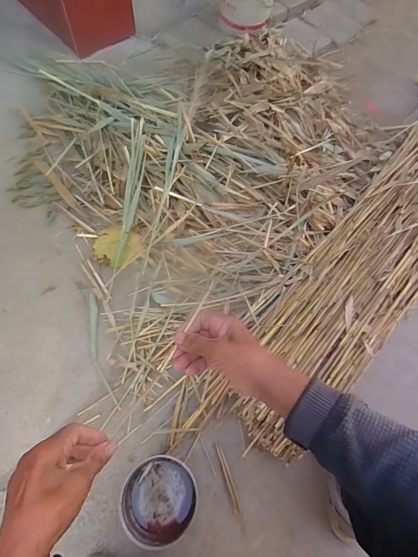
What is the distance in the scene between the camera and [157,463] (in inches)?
29.07

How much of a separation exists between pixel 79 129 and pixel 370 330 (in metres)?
1.095

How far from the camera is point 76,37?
116.4 centimetres

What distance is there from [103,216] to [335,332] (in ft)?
2.509

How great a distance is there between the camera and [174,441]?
764mm

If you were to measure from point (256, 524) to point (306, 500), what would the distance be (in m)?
0.132

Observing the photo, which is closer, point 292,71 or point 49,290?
point 49,290

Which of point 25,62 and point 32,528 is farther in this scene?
point 25,62

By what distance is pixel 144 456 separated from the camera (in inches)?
30.03

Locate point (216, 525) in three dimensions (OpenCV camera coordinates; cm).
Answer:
(1.7, 54.9, 70.7)

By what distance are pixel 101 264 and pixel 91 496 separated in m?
0.580

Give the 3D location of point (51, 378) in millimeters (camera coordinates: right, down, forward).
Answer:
(-407, 259, 818)

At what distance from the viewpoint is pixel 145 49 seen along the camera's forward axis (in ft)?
4.076

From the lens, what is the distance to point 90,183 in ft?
3.235

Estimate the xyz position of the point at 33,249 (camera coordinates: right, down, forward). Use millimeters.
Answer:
(-523, -87, 949)

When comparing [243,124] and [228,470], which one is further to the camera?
[243,124]

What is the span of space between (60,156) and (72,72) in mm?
359

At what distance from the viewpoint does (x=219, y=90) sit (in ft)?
3.696

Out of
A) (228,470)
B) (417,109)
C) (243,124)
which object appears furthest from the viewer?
(417,109)

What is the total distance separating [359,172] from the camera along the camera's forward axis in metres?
1.202

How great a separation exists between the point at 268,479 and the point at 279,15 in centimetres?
201.5

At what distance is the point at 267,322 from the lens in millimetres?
851

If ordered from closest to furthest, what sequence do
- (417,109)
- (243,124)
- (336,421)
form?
(336,421) < (243,124) < (417,109)
